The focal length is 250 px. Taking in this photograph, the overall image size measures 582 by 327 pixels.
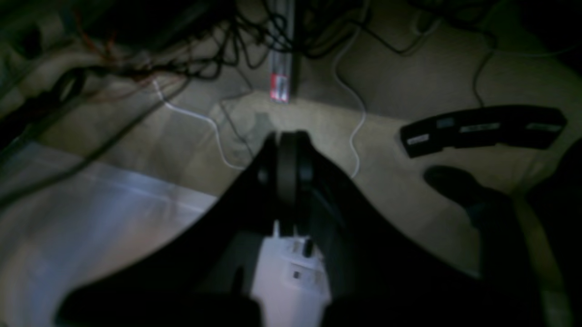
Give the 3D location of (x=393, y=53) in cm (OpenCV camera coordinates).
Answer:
(16.4, -17.7, 40.0)

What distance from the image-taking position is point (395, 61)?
1.339ft

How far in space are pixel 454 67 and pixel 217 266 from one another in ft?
1.533

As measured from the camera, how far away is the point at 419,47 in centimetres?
38.5

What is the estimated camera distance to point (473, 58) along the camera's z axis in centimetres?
37.7

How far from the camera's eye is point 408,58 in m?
0.400

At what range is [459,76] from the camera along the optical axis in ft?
1.309

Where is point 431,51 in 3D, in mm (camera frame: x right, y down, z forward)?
(216, -174, 385)

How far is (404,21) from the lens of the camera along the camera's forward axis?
0.367 m

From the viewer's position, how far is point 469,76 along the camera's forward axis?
0.395 meters

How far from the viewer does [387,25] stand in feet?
1.230

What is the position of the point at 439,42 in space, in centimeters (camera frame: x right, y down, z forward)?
(22.3, -18.3, 37.3)

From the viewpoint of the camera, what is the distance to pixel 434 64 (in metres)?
0.395
